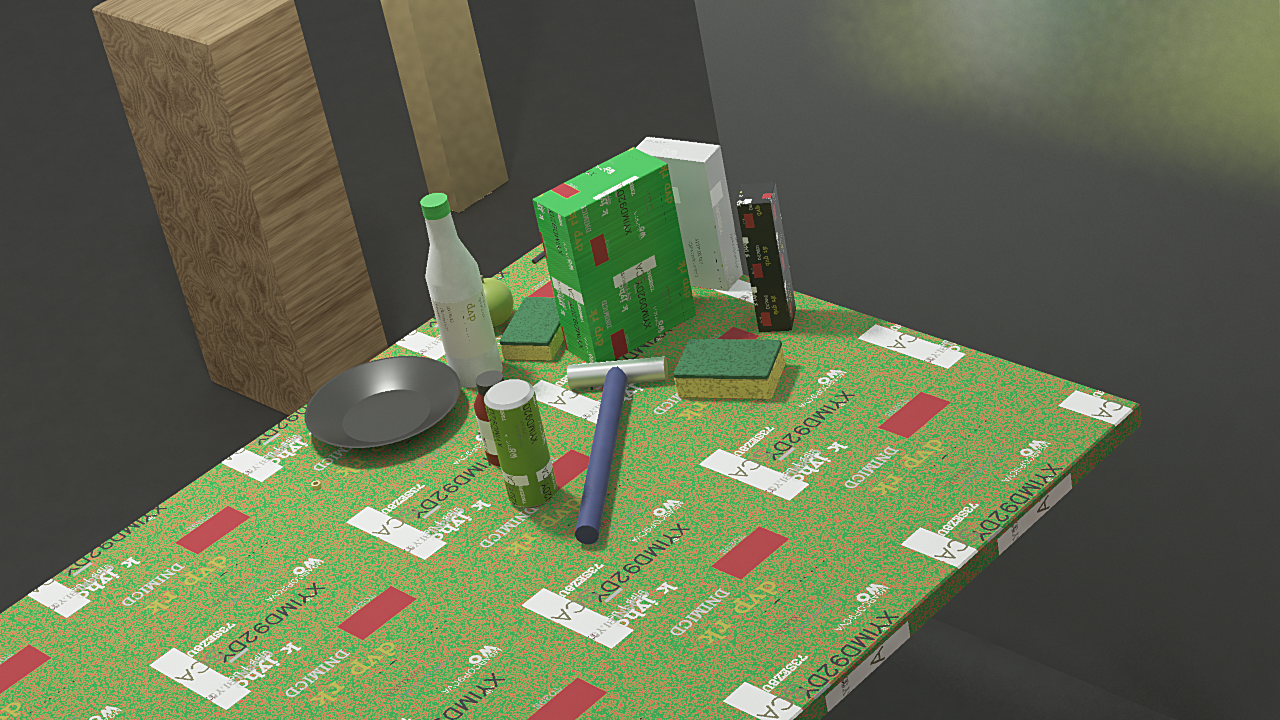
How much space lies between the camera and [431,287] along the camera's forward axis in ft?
9.135

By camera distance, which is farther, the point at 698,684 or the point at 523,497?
the point at 523,497

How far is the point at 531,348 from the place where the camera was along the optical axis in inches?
112.55

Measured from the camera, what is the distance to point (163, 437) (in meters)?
4.269

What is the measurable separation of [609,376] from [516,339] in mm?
149

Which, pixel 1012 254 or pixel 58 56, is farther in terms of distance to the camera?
pixel 58 56

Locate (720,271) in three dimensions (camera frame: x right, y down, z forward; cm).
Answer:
(9.4, -10.3, 291.0)

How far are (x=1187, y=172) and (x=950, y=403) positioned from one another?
1.288ft

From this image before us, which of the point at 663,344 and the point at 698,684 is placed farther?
the point at 663,344

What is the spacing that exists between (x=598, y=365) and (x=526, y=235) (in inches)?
73.52

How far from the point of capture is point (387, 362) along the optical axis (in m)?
2.880

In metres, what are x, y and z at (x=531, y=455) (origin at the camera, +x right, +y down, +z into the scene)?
(-0.113, 0.099, 2.592)

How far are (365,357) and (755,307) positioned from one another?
152.4 cm

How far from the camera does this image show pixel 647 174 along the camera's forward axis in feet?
9.089

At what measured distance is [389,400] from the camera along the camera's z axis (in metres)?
2.845

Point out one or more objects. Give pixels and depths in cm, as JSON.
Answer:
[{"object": "plate", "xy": [382, 401], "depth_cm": 284.6}, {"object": "sponge", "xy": [729, 368], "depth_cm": 272.6}]

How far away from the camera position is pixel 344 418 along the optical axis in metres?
2.830

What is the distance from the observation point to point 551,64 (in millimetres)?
5217
